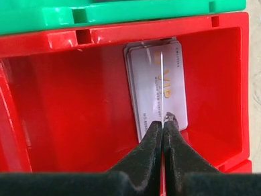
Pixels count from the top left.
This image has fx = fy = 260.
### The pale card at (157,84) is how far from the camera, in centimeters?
Maybe 24.2 centimeters.

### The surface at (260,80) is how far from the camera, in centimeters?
Maybe 32.5 centimeters.

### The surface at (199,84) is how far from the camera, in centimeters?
Maybe 23.6 centimeters.

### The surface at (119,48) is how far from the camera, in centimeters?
Maybe 22.4 centimeters.

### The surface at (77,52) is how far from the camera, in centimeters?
Maybe 20.7 centimeters.

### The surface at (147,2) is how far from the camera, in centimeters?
Maybe 14.7 centimeters.

